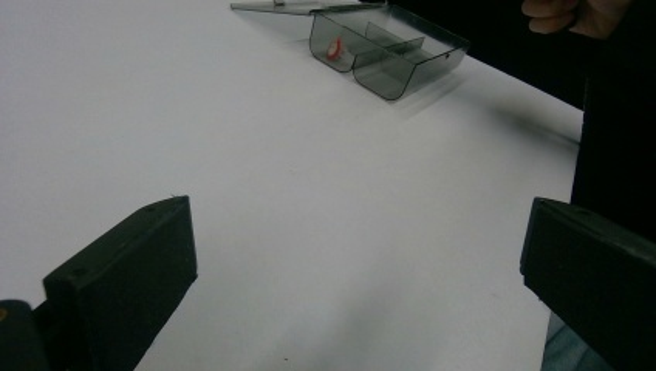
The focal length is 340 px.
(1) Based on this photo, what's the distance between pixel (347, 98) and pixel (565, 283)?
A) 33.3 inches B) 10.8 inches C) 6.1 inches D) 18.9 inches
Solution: B
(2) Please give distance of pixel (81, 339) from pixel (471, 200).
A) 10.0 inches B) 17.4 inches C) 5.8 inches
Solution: A
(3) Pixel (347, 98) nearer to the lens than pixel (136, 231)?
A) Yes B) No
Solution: B
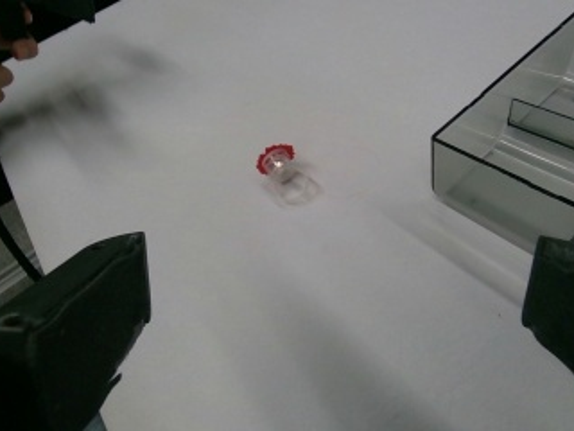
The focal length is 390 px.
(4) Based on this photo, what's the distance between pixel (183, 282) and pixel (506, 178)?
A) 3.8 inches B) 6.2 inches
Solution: B
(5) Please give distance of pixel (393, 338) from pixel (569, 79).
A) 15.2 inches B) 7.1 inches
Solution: B
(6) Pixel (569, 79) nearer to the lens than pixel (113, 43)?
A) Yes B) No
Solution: A
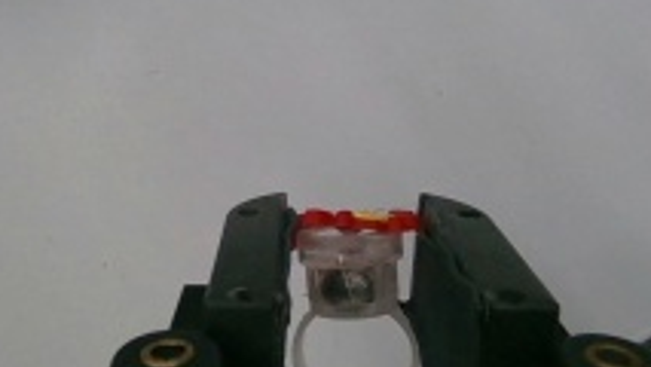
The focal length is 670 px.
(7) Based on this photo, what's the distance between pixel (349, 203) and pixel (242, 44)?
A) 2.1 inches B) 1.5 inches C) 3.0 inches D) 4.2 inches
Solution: C
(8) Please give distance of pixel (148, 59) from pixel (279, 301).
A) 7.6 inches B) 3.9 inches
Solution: A
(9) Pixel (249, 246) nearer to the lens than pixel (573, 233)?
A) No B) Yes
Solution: B
